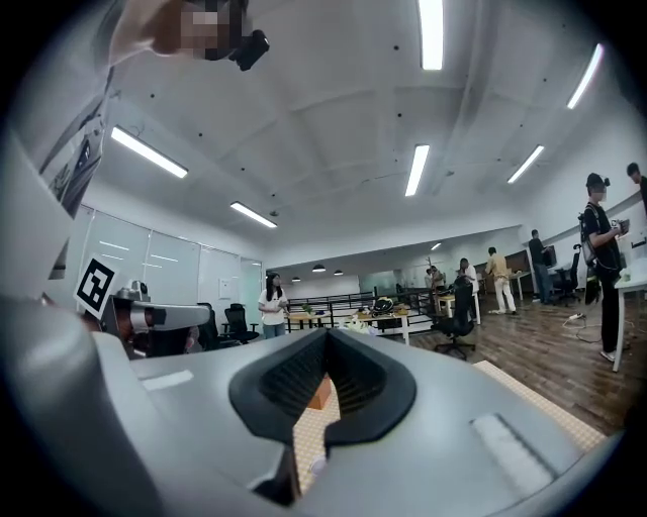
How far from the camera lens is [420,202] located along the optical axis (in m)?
3.59

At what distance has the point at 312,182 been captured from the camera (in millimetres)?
3350

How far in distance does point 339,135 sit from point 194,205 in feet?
11.19

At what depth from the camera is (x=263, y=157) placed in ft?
8.18

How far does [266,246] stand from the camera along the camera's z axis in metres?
4.97

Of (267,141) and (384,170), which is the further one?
(384,170)

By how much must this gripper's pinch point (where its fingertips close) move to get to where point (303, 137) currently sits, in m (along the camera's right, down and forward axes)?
(-0.382, -2.041, 2.125)

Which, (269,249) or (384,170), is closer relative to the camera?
(384,170)

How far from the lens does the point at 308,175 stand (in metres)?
3.13

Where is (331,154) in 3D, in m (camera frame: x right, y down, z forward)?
(0.091, -1.901, 2.638)

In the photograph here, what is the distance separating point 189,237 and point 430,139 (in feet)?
16.91

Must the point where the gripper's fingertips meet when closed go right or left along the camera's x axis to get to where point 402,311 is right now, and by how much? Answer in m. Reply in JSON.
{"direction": "right", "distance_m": 1.290}

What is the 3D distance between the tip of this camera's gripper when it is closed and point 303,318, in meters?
3.22

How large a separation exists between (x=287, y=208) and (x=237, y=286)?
256.0 cm

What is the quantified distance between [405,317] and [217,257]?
158.31 inches

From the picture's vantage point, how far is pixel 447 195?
3341 mm

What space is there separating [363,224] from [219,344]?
4010 millimetres

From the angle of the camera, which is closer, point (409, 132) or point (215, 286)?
point (409, 132)

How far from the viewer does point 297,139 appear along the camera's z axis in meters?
2.26

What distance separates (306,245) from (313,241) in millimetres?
249

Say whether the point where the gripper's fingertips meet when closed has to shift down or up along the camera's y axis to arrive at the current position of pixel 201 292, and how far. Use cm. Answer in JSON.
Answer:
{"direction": "down", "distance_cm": 75.6}

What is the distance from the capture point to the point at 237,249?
3766mm

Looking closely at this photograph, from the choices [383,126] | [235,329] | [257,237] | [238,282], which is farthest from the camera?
[257,237]

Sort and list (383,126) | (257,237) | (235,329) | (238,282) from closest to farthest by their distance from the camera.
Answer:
(383,126) → (235,329) → (238,282) → (257,237)

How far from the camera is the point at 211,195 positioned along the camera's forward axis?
10.223 ft

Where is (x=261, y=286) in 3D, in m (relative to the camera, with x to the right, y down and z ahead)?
(-1.998, 1.027, 4.389)

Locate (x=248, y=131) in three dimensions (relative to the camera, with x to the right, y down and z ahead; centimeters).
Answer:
(-128.4, -199.5, 193.0)
